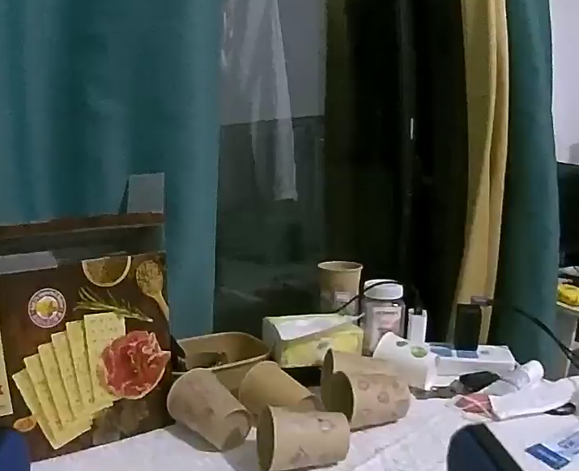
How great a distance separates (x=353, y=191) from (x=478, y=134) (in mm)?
425

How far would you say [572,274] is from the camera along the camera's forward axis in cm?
149.0

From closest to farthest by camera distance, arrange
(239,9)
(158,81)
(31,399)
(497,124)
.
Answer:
(31,399) → (158,81) → (497,124) → (239,9)

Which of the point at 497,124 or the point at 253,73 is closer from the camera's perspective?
the point at 497,124

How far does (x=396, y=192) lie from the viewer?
4.342 feet

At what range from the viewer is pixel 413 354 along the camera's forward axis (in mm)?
661

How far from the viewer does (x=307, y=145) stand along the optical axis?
59.35 inches

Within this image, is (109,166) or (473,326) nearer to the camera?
(109,166)

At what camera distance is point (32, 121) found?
549mm

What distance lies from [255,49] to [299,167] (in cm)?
42.2

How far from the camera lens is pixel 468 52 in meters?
1.104

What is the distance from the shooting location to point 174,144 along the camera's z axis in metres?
0.621

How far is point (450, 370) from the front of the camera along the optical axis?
2.286 ft

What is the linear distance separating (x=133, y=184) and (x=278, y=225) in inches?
37.40

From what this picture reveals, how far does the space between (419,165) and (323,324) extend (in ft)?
2.474

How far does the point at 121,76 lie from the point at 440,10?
3.303ft

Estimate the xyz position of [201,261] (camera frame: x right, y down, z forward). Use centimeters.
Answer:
(-12.2, 3.5, 68.1)

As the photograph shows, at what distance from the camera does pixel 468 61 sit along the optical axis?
1.108m

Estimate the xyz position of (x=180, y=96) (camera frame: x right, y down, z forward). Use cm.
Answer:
(-13.6, -17.8, 60.8)

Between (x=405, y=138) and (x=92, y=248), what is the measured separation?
0.987m

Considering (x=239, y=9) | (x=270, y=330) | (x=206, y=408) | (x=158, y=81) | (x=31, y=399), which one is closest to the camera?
(x=31, y=399)

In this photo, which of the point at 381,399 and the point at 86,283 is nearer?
the point at 86,283

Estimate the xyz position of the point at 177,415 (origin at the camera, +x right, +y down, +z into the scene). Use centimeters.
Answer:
(-12.7, 20.7, 53.7)
